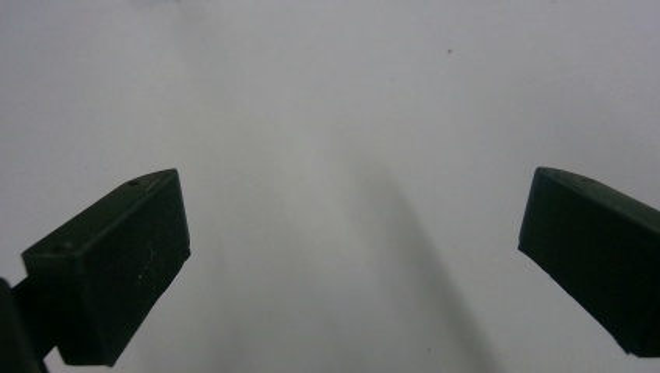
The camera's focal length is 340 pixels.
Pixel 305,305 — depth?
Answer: Roughly 16.0 centimetres from the viewpoint.
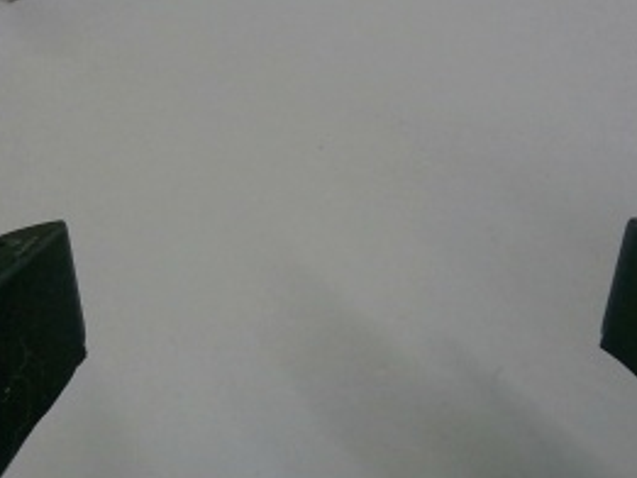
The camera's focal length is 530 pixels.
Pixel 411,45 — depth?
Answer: Roughly 22.5 centimetres from the viewpoint.
